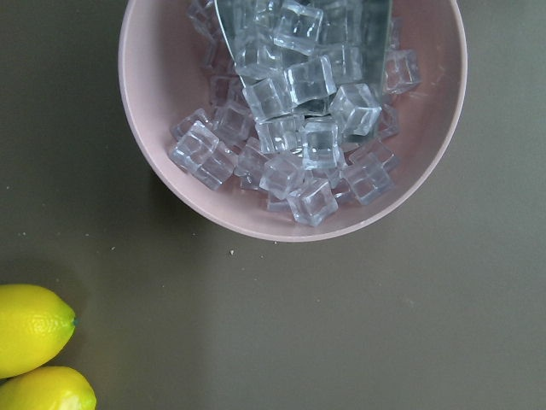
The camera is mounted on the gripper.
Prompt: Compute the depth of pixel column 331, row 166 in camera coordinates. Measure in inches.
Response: About 9.5 in.

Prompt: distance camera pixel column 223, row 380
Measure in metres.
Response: About 0.344 m.

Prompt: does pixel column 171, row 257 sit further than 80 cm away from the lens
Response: No.

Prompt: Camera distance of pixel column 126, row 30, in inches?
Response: About 8.7 in.

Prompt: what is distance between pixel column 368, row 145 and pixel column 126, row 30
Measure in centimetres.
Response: About 16.2 cm.

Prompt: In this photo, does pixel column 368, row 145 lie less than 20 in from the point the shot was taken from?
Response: Yes.

